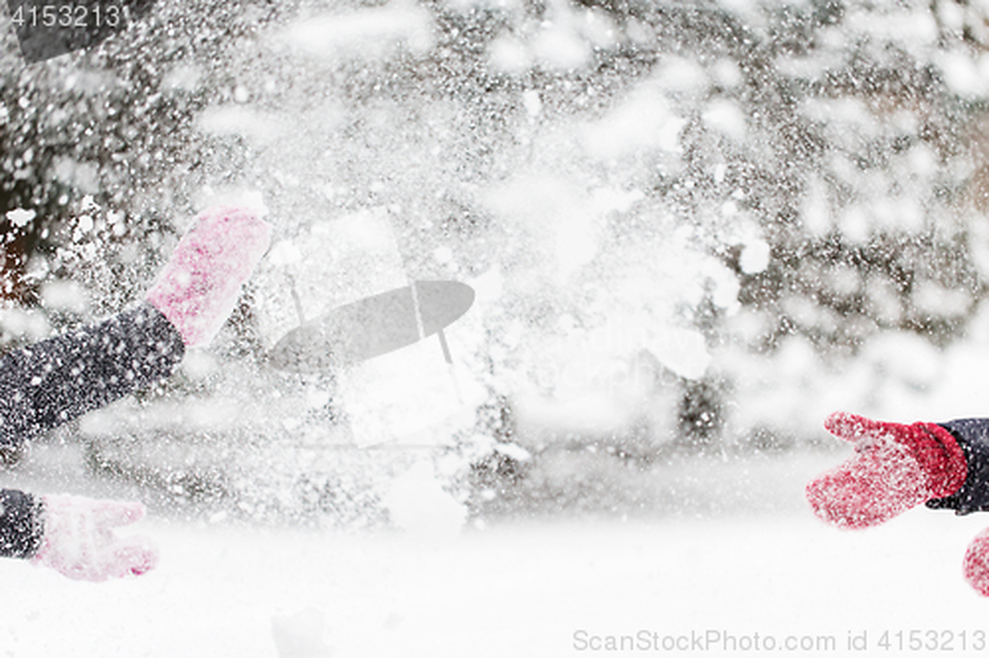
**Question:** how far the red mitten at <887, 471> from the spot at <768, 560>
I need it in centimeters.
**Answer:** Around 18.5 centimetres

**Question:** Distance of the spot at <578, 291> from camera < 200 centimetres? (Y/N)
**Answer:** Y

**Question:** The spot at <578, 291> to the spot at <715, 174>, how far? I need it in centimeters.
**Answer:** Around 21.1 centimetres

